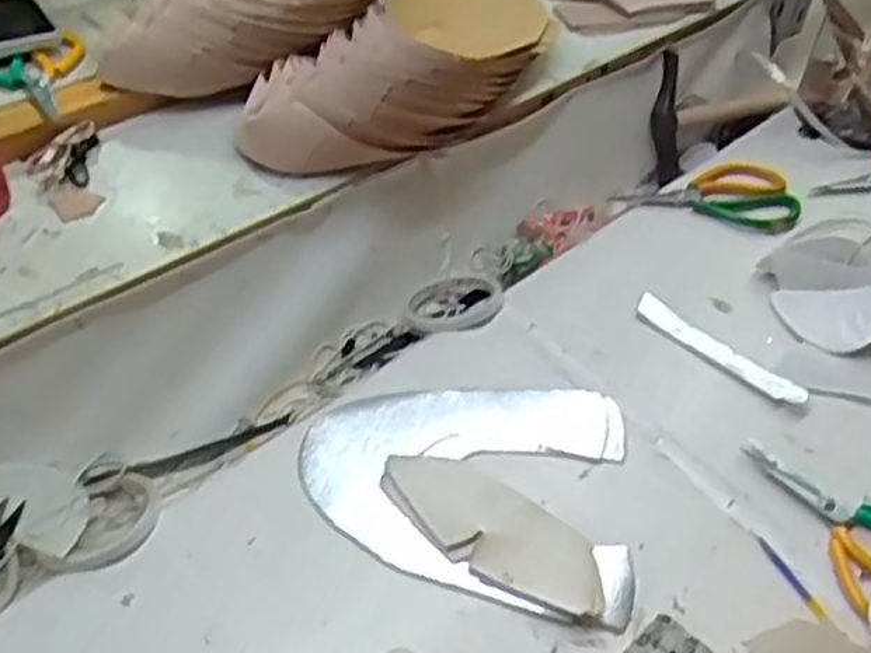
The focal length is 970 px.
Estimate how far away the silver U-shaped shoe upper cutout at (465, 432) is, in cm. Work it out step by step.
Opposite edges: (298, 455), (624, 455)
Real size ≈ 25.1 cm
Size in pixels = 624 - 298 = 326 px
Distance from the camera = focal length × real size / size in pixels = 970 × 25.1 / 326 = 74.7 cm
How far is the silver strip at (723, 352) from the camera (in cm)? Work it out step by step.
Opposite edges: (638, 303), (805, 406)
Real size ≈ 17.2 cm
Size in pixels = √((805 - 638)² + (406 - 303)²) = 196 px
Distance from the camera = focal length × real size / size in pixels = 970 × 17.2 / 196 = 85.1 cm
